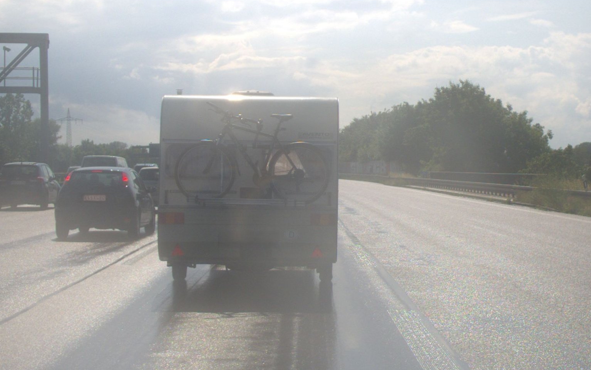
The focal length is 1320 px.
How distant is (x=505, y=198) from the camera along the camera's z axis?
212ft

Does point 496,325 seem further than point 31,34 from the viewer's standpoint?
No

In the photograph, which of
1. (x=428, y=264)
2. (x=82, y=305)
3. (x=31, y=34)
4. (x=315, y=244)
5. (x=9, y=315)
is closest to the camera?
(x=9, y=315)

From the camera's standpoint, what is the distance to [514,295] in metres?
15.8

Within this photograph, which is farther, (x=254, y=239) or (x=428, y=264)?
(x=428, y=264)

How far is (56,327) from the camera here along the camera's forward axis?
1234 centimetres

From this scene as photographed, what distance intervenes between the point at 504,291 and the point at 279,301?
278 centimetres

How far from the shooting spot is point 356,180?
15324 mm

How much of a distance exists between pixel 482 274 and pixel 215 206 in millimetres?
5230

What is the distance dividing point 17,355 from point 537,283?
28.8 feet

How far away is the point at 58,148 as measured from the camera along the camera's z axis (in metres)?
65.4

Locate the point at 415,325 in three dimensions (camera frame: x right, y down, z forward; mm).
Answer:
(1156, 1342, 12744)

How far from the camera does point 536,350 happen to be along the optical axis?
11.2 m

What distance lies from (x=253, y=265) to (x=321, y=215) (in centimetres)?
112

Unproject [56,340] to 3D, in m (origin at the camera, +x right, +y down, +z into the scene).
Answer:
(-2.06, 1.33, 11.35)

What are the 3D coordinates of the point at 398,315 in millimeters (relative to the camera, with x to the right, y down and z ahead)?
(1059, 1333, 13566)

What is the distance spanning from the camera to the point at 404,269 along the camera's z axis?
63.5ft

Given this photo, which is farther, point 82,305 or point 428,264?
point 428,264

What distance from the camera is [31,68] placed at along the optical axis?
6565 cm

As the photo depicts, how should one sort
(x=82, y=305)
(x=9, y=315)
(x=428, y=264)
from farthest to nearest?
1. (x=428, y=264)
2. (x=82, y=305)
3. (x=9, y=315)

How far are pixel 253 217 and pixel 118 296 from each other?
5.98ft

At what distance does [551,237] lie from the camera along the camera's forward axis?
2842cm

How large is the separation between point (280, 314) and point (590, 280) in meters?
4.68
